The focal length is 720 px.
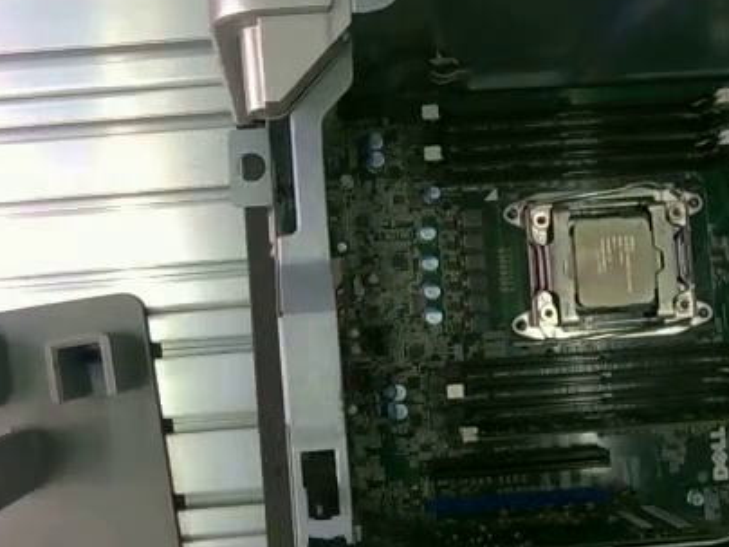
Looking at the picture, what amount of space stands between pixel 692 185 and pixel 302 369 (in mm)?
264

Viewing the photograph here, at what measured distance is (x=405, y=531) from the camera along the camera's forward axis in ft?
1.091

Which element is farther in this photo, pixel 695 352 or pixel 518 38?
pixel 695 352

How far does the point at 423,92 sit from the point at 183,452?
219mm

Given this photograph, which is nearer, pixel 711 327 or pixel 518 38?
pixel 518 38

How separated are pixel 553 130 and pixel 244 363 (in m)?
0.196

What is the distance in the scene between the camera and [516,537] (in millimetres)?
304

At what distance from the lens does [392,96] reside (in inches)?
14.21

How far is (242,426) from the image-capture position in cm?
36.3

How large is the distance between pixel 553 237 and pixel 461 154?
6.1 centimetres

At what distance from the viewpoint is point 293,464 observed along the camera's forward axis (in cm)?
20.1

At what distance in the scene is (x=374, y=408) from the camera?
0.352 metres

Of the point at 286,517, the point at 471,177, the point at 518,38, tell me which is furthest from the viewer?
the point at 471,177

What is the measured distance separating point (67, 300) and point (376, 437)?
0.171 metres

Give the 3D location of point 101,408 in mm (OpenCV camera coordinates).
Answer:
(-134, 69, 351)

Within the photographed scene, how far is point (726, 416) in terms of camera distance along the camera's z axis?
36.8 cm

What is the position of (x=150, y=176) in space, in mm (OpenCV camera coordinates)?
(-112, -51, 367)

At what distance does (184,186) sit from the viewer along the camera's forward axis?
1.210 feet

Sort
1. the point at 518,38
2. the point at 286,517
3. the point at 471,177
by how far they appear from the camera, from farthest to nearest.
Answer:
the point at 471,177 > the point at 286,517 > the point at 518,38

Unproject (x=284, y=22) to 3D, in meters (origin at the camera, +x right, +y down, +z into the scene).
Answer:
(-0.024, -0.074, 0.211)

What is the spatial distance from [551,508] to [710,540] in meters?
0.067

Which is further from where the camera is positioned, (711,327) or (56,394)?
(711,327)

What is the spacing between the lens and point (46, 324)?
0.351 m
